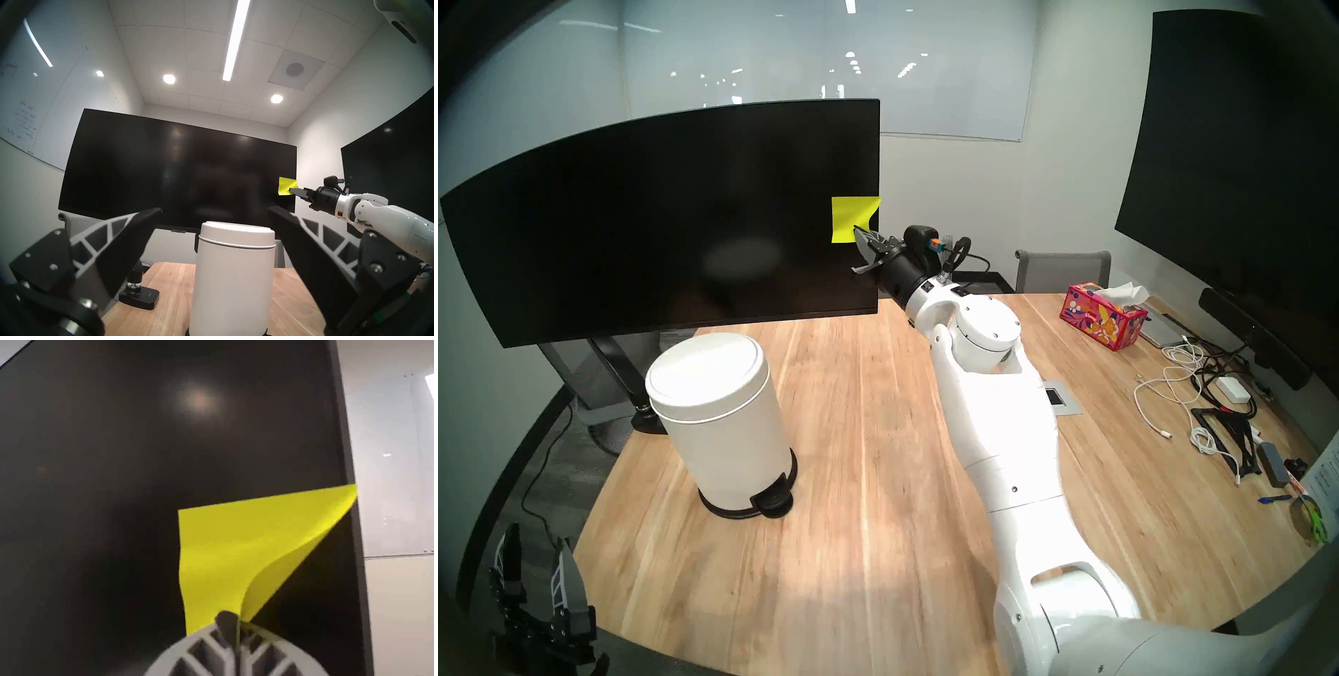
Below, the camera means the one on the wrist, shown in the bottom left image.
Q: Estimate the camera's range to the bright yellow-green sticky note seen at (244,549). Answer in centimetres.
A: 13.2 centimetres
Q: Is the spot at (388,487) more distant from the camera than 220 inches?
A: no
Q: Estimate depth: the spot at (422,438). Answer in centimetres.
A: 220.8 centimetres
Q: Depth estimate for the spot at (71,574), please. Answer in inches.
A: 7.6 inches
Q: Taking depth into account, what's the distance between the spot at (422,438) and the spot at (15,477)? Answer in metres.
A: 2.508 metres
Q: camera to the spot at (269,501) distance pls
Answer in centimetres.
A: 12.8 centimetres
